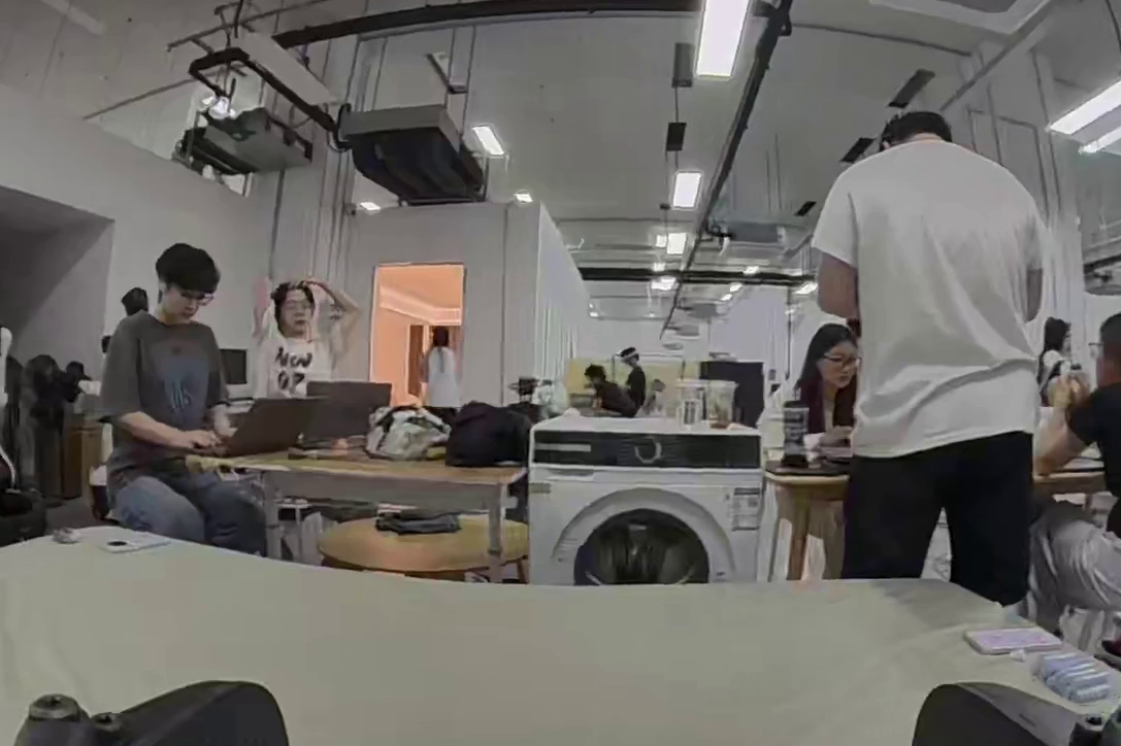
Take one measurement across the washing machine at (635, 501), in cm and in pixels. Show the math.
Real size ≈ 58.9 cm
Endpoints: (529, 501), (762, 501)
Size in pixels = 762 − 529 = 233 px
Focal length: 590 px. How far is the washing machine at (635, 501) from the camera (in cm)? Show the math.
Distance = focal length × real size / size in pixels = 590 × 58.9 / 233 = 149.1 cm
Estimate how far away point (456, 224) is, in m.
6.389
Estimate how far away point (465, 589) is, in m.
1.056
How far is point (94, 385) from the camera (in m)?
2.977
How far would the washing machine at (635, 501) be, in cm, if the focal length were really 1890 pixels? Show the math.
Distance = focal length × real size / size in pixels = 1890 × 58.9 / 233 = 477.8 cm
